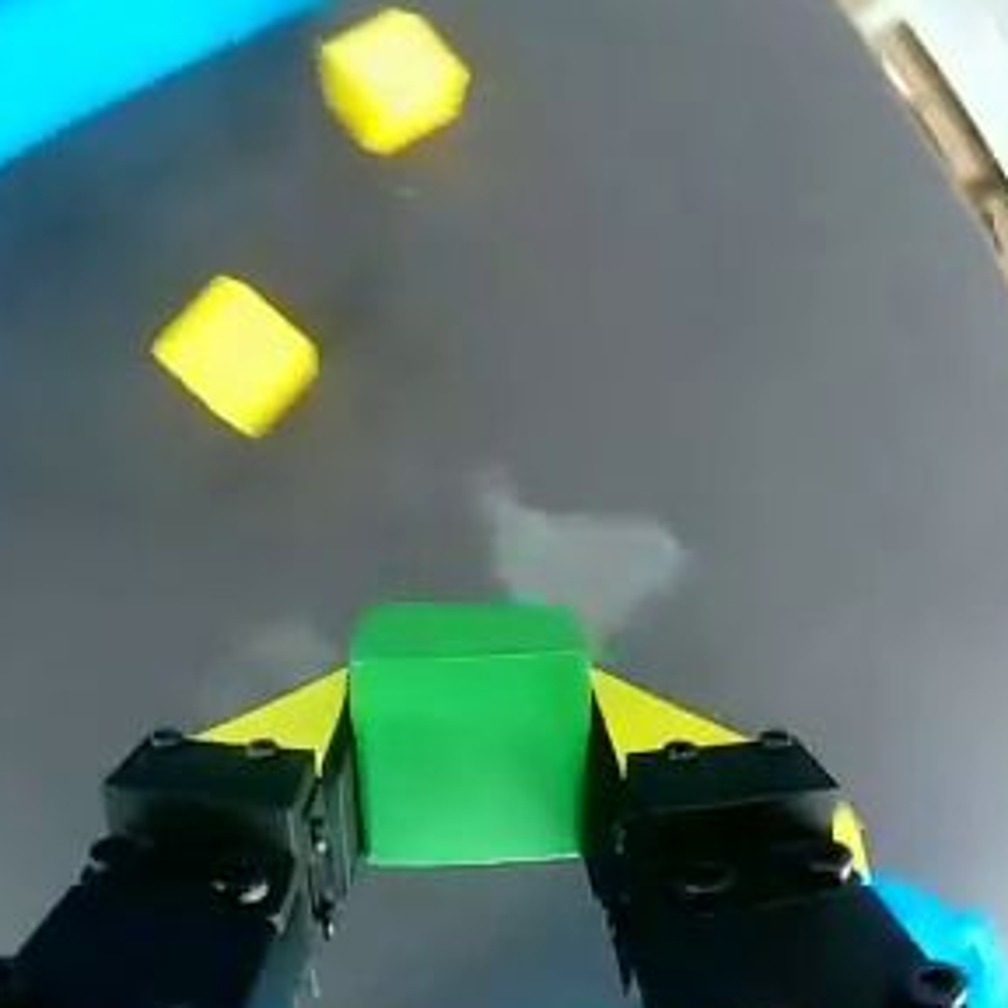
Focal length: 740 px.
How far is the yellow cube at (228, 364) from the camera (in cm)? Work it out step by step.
Actual size: about 3.0 cm
Edge pixels: (200, 396), (276, 313)
Size in the image = sqrt((276 - 200)^2 + (396 - 313)^2) = 113 px
Distance = focal length * actual size / size in the image = 740 * 3.0 / 113 = 19.6 cm
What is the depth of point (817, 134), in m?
0.263
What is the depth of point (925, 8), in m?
1.110
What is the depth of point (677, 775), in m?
0.075
